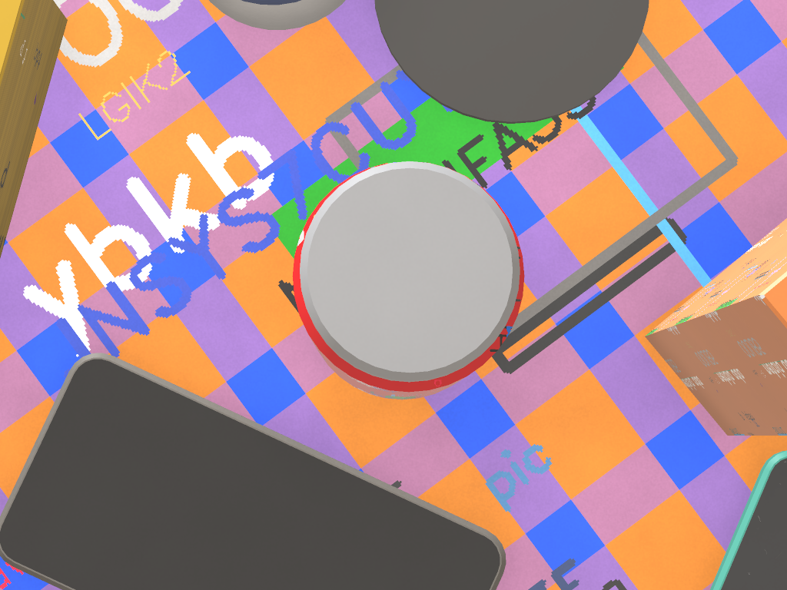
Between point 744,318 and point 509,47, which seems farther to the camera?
point 509,47

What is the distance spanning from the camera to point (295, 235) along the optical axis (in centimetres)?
67.4

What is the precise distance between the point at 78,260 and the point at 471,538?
15.3cm

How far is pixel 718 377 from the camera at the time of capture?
0.606m

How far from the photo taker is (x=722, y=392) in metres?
0.617

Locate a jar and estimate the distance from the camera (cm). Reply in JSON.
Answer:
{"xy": [407, 279], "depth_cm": 53.3}

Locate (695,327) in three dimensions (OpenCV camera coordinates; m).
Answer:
(0.083, 0.009, 0.579)

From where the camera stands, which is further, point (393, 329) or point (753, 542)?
point (753, 542)

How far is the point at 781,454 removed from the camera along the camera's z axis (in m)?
0.664

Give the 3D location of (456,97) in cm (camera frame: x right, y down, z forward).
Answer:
(2.0, -6.3, 67.4)

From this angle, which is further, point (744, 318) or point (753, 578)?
point (753, 578)

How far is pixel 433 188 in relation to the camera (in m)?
0.535

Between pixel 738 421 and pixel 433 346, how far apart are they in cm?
13.8

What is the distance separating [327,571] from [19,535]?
0.097m

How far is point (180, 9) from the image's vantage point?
679 mm

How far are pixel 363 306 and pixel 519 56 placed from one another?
17.0cm

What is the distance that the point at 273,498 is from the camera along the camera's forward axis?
66.0 cm

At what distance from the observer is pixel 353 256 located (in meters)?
0.533
